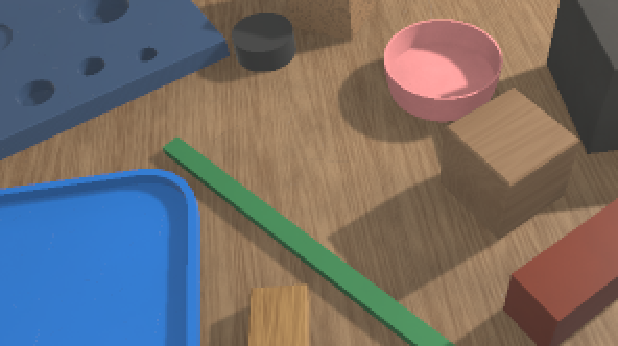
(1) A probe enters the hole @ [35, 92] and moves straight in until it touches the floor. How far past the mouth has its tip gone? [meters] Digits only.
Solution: 0.011
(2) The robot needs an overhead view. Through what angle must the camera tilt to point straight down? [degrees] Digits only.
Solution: 39
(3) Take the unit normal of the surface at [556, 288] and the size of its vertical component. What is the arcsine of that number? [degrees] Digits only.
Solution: 90
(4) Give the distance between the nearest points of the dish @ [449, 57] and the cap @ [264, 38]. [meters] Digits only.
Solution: 0.078
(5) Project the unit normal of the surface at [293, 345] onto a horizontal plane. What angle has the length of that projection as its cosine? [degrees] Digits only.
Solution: 90
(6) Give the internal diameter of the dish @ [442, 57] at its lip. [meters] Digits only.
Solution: 0.085
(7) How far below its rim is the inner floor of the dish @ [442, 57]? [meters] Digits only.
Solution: 0.020
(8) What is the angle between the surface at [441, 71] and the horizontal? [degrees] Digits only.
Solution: 0
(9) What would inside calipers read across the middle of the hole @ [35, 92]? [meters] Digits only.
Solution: 0.029
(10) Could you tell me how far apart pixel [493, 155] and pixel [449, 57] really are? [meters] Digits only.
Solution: 0.154
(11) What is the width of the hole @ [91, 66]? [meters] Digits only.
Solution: 0.021
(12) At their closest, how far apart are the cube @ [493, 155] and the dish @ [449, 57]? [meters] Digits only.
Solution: 0.031
